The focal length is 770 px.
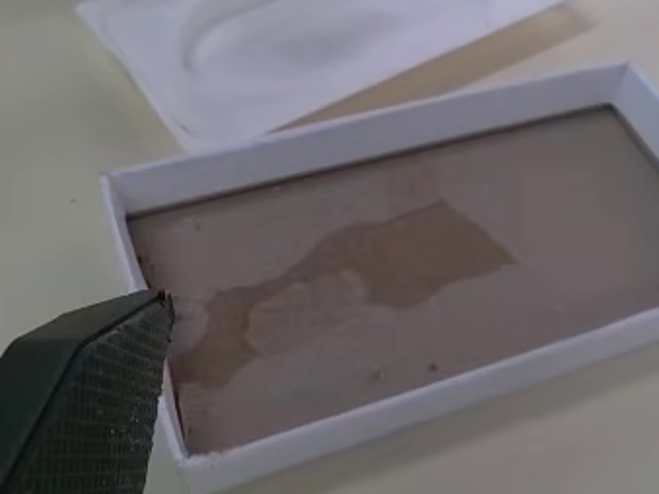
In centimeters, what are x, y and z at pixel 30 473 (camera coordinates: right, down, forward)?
(-2.4, 1.8, 6.3)

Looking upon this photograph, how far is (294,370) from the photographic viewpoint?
8.15 inches

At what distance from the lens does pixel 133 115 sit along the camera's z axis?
0.862 ft

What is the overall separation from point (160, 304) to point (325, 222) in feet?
0.461

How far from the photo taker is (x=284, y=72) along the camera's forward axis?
27.7 cm

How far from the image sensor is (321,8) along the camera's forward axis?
0.982 ft

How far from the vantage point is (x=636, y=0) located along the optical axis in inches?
12.37

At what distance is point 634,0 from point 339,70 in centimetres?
13.4

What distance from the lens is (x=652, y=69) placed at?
0.946ft

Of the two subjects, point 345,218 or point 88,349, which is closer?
point 88,349

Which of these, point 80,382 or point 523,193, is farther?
point 523,193

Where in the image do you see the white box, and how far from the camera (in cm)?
(397, 421), 19.9 cm

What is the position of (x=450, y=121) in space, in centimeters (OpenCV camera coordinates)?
(4.1, -4.2, 25.7)

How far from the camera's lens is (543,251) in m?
0.235

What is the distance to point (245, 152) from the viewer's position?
0.781 feet

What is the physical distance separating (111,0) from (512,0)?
157 millimetres

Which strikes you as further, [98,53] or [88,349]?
[98,53]

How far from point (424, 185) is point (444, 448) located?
8.9 cm
